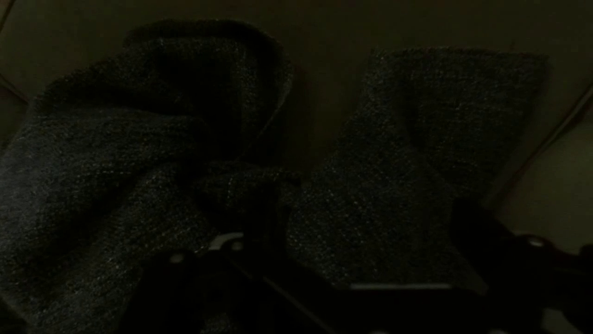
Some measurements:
sensor-to-point column 54, row 219 distance: 8.5 inches
3D dist point column 277, row 86 to point column 63, row 307: 8.9 inches
point column 277, row 86 z distance from camera: 11.3 inches
point column 401, row 78 distance from point column 71, row 304: 11.6 inches
range to point column 71, row 304: 9.2 inches
real distance point column 389, row 78 to point column 54, row 219: 9.9 inches
